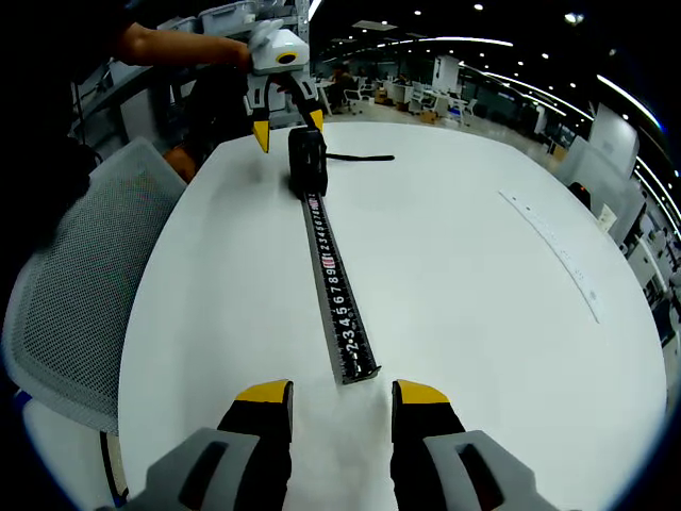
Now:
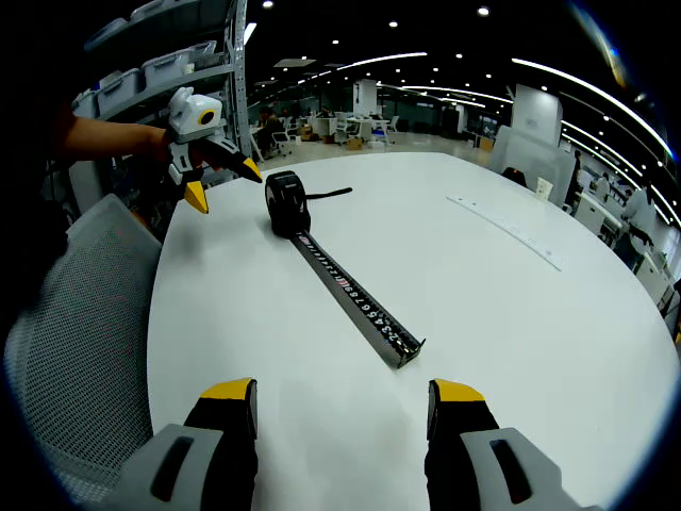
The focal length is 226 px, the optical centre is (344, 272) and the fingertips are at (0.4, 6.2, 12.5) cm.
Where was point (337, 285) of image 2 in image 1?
[320, 265]
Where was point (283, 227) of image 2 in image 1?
[298, 185]
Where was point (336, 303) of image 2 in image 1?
[314, 285]
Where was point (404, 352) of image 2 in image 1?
[356, 370]
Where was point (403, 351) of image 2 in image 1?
[355, 369]
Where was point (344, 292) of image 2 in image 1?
[322, 274]
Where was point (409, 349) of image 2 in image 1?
[362, 369]
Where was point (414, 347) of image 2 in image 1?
[368, 369]
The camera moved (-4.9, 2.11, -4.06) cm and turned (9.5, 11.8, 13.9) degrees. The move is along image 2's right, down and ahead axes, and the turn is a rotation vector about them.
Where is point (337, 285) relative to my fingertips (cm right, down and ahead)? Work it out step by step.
In image 1: (320, 265)
Lens distortion: small
Without the rotation = (320, 265) rotated by (-9.5, -11.8, -13.9) degrees = (275, 315)
Disparity in x = 275 − 337 = -62 px
Pixels from centre = 275 − 344 = -69 px
Depth = (focal length × move right − pixels from centre × move ahead) / disparity = (226 × (-4.9) − (-69) × (-4.06)) / (-62) = (-1107.4 − 280.14) / (-62) = -1387.54 / (-62) = 22.4 cm
Right of the camera = (x − centre x) × depth / focal length = (337 − 344) × 22.4 / 226 = -0.7 cm
Down from the camera = (y − centre y) × depth / focal length = (285 − 272) × 22.4 / 226 = 1.3 cm
From the fingertips = (right, down, depth) − fingertips = (-0.7, 1.3, 22.4) − (0.4, 6.2, 12.5) = (-1.1, -4.9, 9.9) cm
Would closing now pinch that exact spot? no
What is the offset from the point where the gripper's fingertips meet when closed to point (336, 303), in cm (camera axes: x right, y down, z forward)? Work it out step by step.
In image 1: (314, 285)
Lens distortion: small
Without the rotation = (314, 285) rotated by (-9.5, -11.8, -13.9) degrees = (273, 338)
Disparity in x = 273 − 336 = -63 px
Pixels from centre = 273 − 344 = -71 px
Depth = (focal length × move right − pixels from centre × move ahead) / disparity = (226 × (-4.9) − (-71) × (-4.06)) / (-63) = (-1107.4 − 288.26) / (-63) = -1395.66 / (-63) = 22.2 cm
Right of the camera = (x − centre x) × depth / focal length = (336 − 344) × 22.2 / 226 = -0.8 cm
Down from the camera = (y − centre y) × depth / focal length = (303 − 272) × 22.2 / 226 = 3.0 cm
From the fingertips = (right, down, depth) − fingertips = (-0.8, 3.0, 22.2) − (0.4, 6.2, 12.5) = (-1.2, -3.2, 9.7) cm
Would closing now pinch that exact spot? no
